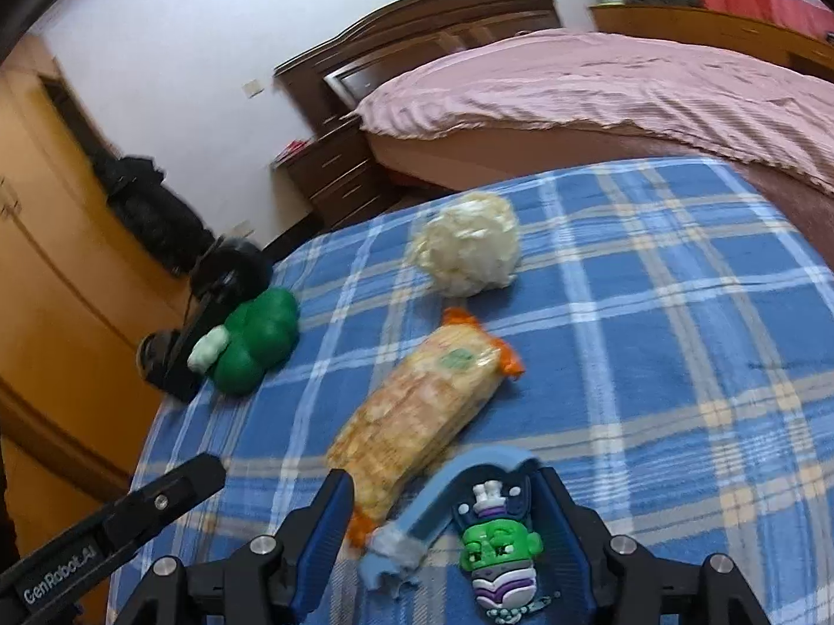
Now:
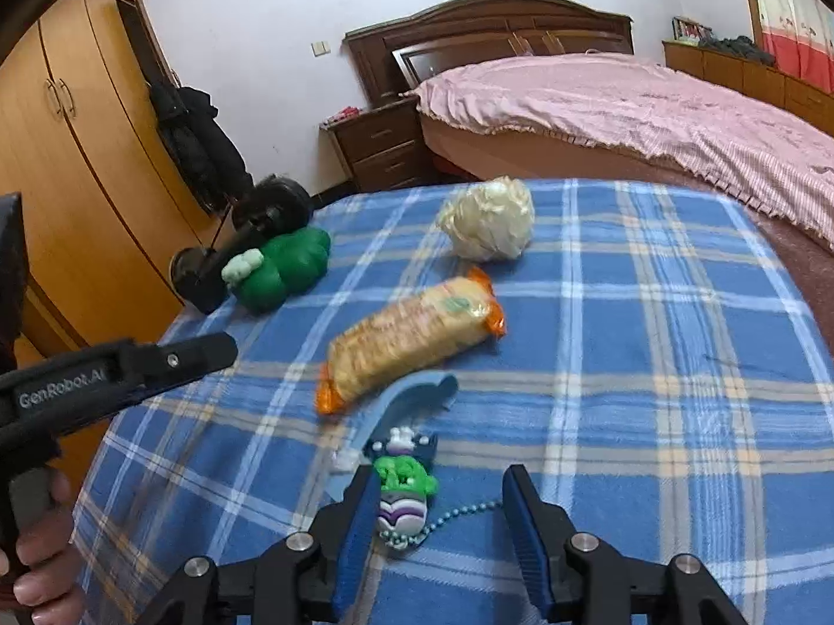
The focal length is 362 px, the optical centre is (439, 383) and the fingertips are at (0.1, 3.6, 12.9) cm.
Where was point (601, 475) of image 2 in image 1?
[662, 543]
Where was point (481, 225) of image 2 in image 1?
[463, 256]
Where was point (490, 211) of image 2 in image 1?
[470, 238]
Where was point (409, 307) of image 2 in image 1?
[403, 381]
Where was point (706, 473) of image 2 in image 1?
[772, 510]
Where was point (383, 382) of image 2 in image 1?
[413, 478]
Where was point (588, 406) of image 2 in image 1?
[635, 463]
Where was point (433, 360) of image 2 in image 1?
[457, 431]
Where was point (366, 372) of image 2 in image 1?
[391, 479]
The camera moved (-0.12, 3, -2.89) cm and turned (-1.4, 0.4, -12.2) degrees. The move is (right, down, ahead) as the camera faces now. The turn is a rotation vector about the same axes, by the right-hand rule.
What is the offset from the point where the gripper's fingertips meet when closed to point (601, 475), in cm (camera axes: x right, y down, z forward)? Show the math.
Match in image 1: (662, 543)
Lens distortion: too large to triangulate
Depth by eye ≈ 12.5 cm
Right of the camera ≈ 6.2 cm
Down from the camera ≈ 3.5 cm
Offset = (right, down, depth) - fingertips = (6.2, 3.5, 12.5) - (0.1, 3.6, 12.9) = (6.1, -0.1, -0.4) cm
Is that point where the fingertips would close? no
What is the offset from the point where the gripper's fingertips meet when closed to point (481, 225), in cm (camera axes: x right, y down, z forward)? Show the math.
Match in image 1: (463, 256)
Lens distortion: too large to triangulate
Depth by eye ≈ 19.0 cm
Right of the camera ≈ 2.4 cm
Down from the camera ≈ -9.0 cm
Offset = (right, down, depth) - fingertips = (2.4, -9.0, 19.0) - (0.1, 3.6, 12.9) = (2.3, -12.6, 6.1) cm
Is that point where the fingertips would close? no
